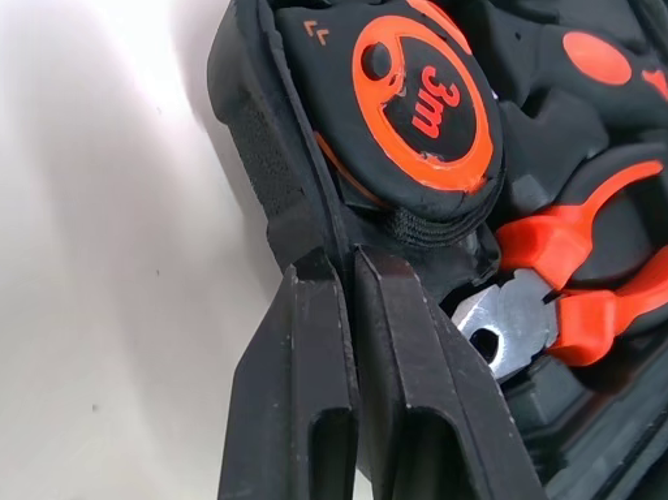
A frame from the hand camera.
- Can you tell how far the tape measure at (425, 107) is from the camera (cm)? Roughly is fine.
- 11 cm
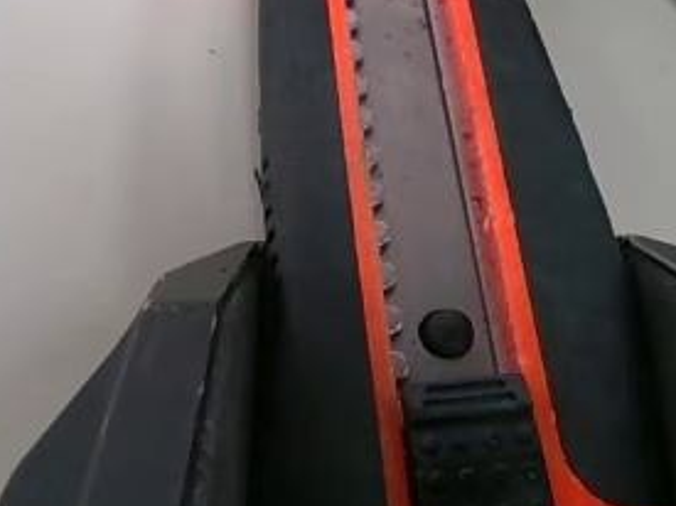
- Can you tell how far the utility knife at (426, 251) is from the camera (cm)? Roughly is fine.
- 10 cm
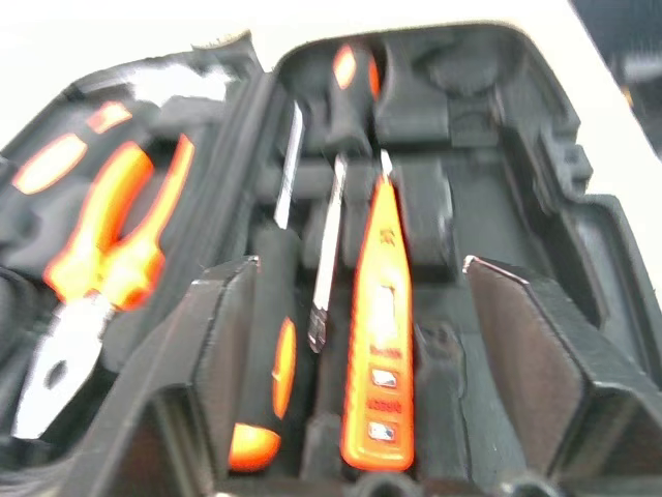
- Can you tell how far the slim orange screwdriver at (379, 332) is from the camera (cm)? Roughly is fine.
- 12 cm
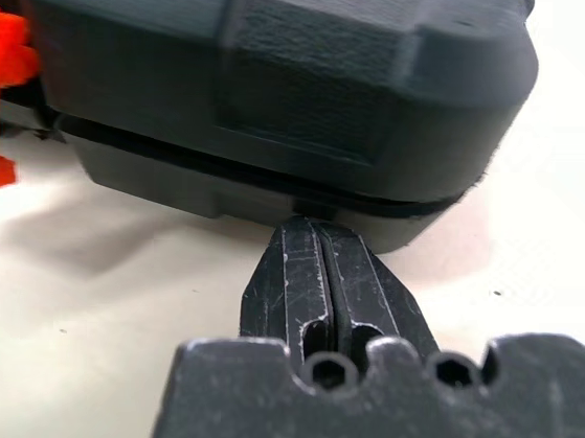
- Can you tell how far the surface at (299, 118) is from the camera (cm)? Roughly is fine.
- 7 cm
